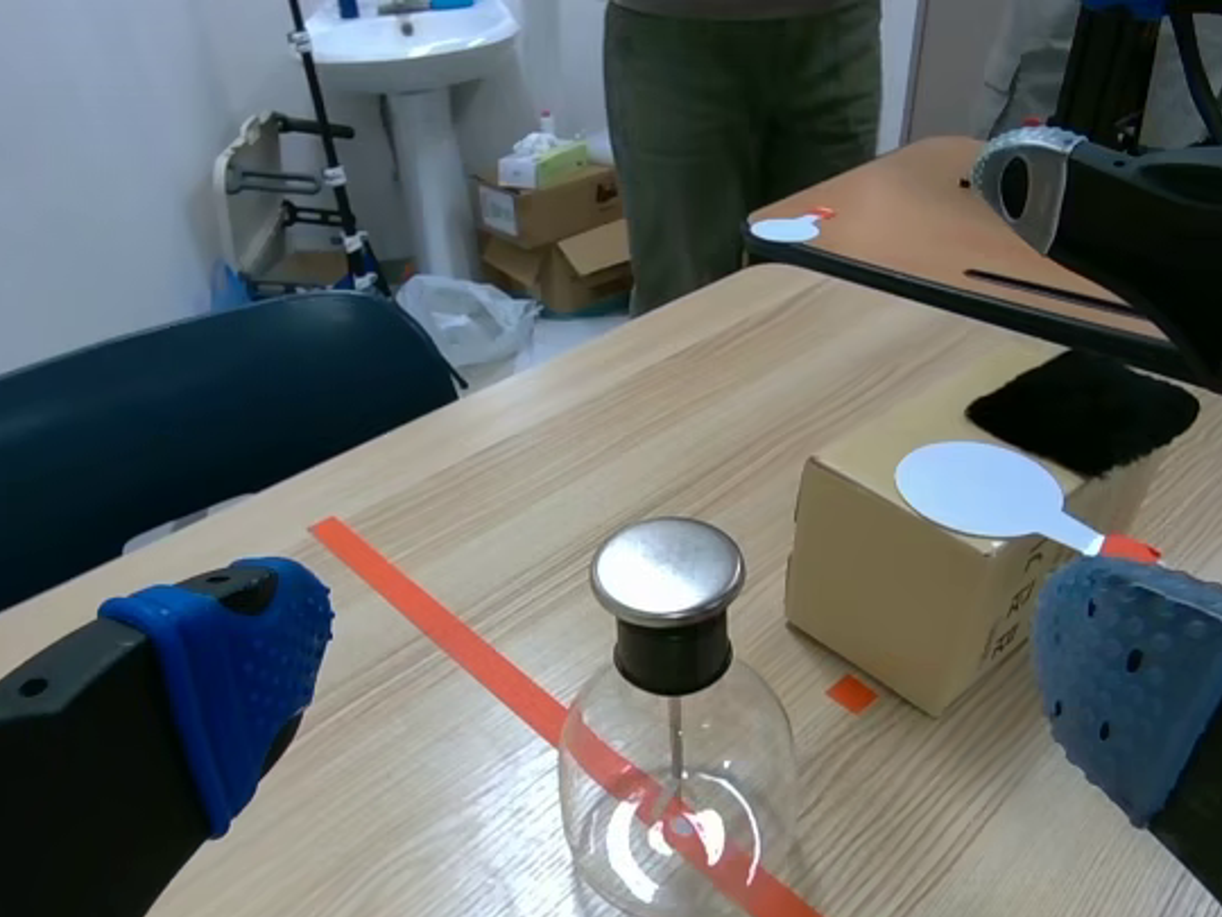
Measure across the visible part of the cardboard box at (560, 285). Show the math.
Physical span ≈ 18.0 cm
Opposite edges: (554, 243), (564, 313)
Apparent span = √((564 - 554)² + (313 - 243)²) = 71 px
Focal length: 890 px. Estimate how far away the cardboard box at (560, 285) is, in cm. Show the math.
Depth = focal length · physical span / apparent span = 890 · 18.0 / 71 = 225.6 cm
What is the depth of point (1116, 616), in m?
0.09
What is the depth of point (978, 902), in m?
0.35
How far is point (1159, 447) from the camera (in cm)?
40.9
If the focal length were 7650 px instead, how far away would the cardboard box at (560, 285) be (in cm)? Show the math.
Depth = focal length · physical span / apparent span = 7650 · 18.0 / 71 = 1939.4 cm
